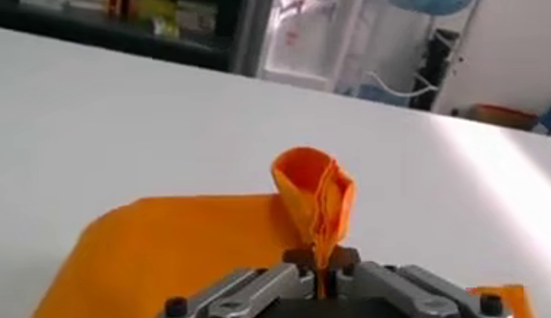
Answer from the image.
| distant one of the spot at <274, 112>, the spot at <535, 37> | The spot at <535, 37>. |
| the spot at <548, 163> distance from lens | 26.3 inches. |
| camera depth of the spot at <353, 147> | 22.3 inches. |
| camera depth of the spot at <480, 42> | 82.5 inches. |
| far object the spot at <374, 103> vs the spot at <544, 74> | The spot at <544, 74>. |
